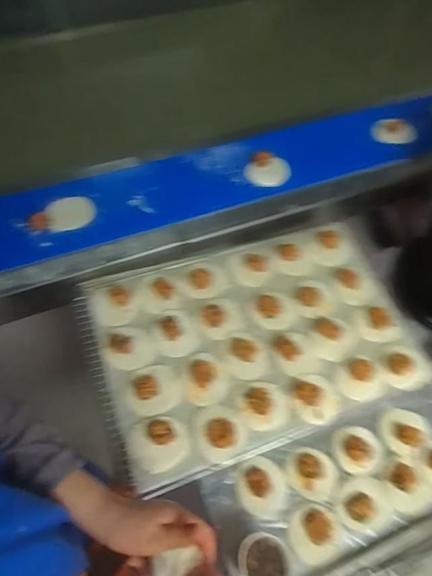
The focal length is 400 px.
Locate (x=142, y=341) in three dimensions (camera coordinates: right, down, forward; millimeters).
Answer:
(-140, 102, 767)

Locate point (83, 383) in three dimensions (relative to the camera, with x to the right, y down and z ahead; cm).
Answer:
(-46.6, 33.7, 141.9)

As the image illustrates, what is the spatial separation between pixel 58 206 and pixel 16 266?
0.16m

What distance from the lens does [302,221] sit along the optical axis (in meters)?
0.96

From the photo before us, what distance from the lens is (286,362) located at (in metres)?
0.76

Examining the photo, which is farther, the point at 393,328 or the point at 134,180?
the point at 134,180

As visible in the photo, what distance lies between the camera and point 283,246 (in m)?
0.89

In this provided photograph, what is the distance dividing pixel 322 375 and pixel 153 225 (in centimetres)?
48.0

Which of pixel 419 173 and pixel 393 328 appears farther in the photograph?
pixel 419 173

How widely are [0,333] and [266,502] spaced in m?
1.11

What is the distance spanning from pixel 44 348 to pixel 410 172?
1277 mm

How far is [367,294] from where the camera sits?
859 mm

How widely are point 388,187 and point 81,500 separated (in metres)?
0.95

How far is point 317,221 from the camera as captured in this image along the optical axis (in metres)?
0.97

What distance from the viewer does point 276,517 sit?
26.83 inches

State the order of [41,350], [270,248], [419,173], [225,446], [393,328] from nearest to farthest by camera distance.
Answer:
[225,446]
[393,328]
[270,248]
[419,173]
[41,350]

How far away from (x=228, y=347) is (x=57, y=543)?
49.0cm

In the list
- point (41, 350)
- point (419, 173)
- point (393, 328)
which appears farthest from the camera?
point (41, 350)

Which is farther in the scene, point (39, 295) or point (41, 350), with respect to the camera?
point (41, 350)

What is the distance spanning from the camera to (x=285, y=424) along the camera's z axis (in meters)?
0.71

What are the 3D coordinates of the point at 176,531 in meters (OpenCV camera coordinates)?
(-0.040, 0.247, 0.410)

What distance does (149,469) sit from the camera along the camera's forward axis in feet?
2.18

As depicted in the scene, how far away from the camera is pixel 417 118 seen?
1.14 m
